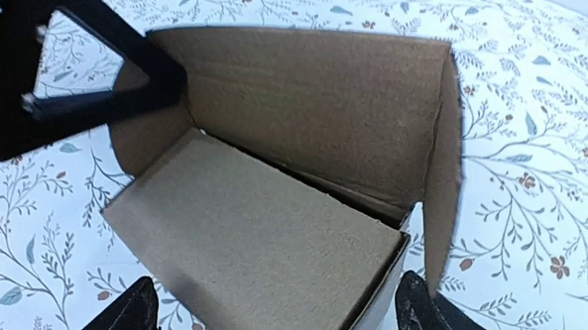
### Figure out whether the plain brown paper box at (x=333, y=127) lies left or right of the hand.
Right

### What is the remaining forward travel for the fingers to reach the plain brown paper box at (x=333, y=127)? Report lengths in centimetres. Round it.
Approx. 3 cm

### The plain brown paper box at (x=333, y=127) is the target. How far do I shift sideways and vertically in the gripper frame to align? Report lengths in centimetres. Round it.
Right by 2 cm, up by 4 cm

